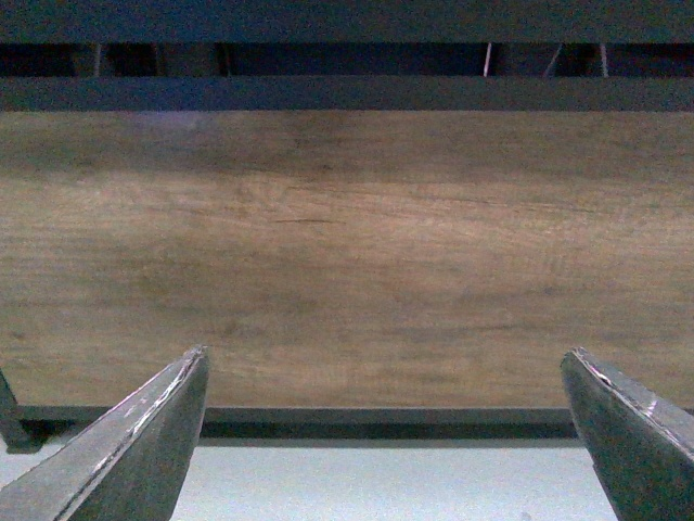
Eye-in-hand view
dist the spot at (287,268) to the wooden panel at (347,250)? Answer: 6.9 cm
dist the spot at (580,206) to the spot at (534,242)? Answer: 5.7 cm
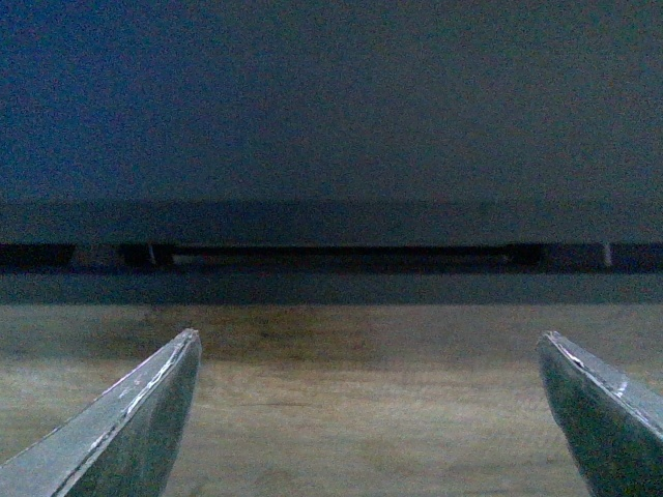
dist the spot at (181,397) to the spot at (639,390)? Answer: 9.2 cm
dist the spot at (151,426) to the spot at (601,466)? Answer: 8.8 cm
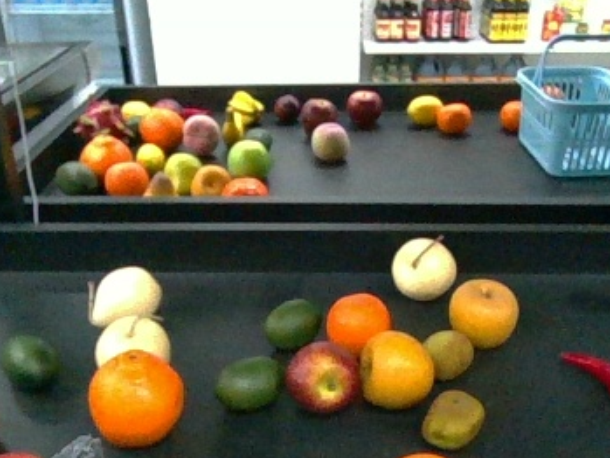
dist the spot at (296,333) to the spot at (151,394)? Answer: 22.0 cm
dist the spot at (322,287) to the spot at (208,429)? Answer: 32.1 cm
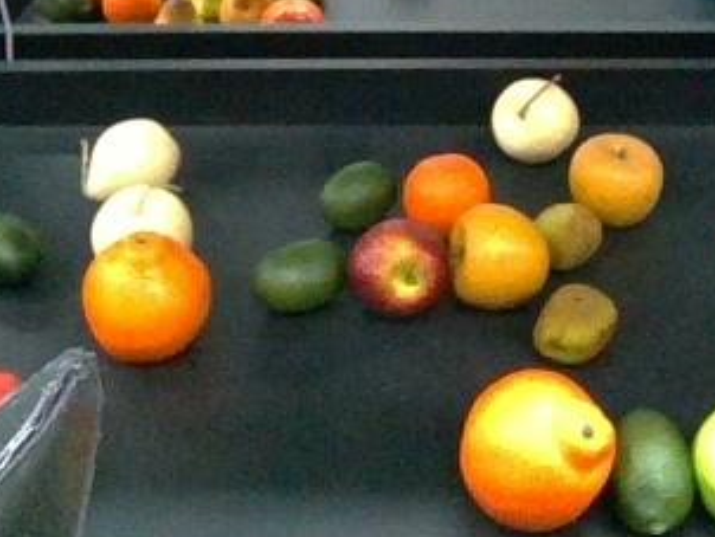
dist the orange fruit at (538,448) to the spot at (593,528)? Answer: 7.8 cm
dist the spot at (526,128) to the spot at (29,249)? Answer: 47.9 cm
